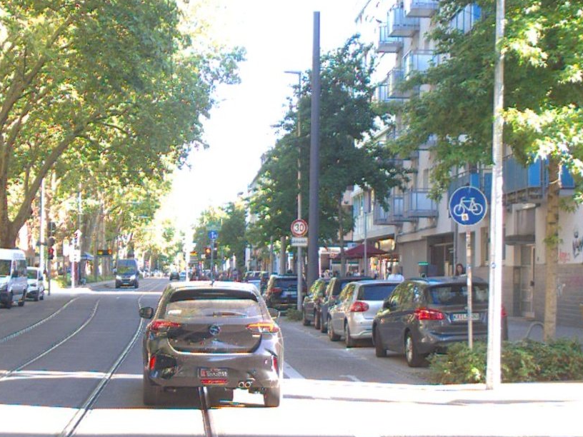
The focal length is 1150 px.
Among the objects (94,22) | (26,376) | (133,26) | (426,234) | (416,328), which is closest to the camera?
(26,376)

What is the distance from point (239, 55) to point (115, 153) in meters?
11.7

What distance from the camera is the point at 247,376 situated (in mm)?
12989

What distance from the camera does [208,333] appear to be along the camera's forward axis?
43.0ft

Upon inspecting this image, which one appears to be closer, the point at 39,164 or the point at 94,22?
the point at 94,22

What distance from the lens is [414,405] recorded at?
46.4 ft

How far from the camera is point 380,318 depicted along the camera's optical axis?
23.9m

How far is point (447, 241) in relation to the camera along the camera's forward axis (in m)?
49.4

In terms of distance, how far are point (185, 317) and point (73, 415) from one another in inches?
64.9

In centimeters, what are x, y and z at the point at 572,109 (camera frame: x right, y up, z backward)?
(396, 145, -1663)

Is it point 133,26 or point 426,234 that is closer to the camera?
point 133,26

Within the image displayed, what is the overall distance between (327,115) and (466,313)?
73.8ft

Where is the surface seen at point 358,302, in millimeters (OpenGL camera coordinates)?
(1538, -1847, -26599)

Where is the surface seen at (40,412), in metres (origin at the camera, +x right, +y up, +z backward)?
(-2.84, -2.09, -12.84)

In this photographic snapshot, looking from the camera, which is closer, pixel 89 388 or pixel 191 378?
pixel 191 378

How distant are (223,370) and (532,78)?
7548 millimetres

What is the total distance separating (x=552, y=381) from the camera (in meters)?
17.5

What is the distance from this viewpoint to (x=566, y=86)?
18220 millimetres

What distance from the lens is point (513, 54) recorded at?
57.0 feet

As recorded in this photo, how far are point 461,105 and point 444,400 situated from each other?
15.3 feet

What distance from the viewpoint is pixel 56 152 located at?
68.8 meters

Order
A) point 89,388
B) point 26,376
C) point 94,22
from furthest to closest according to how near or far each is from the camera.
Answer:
point 94,22 > point 26,376 > point 89,388

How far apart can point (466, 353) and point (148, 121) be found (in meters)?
48.1
